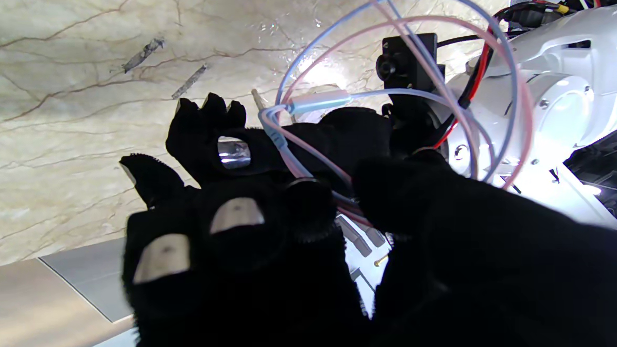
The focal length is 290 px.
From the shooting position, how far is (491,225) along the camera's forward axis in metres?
0.06

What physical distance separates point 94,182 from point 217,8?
0.787ft

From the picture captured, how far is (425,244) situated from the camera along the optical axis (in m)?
0.07

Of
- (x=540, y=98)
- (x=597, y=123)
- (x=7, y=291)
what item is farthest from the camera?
(x=7, y=291)

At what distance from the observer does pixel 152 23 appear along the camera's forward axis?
22.2cm

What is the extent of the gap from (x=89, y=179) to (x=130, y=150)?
0.06 metres

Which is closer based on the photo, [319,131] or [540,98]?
[319,131]

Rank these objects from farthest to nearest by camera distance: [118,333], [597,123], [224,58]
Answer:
[118,333], [224,58], [597,123]

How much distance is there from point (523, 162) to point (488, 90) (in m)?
0.06

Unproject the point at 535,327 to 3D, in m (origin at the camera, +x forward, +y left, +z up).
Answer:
(0.044, -0.036, -0.024)

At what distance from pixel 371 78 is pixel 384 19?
128 millimetres

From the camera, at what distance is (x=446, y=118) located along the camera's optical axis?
0.644 feet

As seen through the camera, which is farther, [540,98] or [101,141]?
[101,141]

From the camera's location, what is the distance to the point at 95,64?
0.735ft

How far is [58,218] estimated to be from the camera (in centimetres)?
34.7

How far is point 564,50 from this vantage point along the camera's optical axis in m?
0.21

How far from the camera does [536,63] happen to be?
8.47 inches

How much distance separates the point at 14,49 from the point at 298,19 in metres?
0.23

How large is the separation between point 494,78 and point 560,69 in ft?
0.16

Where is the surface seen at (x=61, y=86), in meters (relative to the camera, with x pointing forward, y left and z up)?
(0.224, 0.189, 0.067)

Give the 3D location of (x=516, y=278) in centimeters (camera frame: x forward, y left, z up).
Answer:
(5.0, -3.7, -1.9)

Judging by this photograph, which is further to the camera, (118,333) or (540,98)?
(118,333)

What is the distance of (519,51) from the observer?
0.724 feet
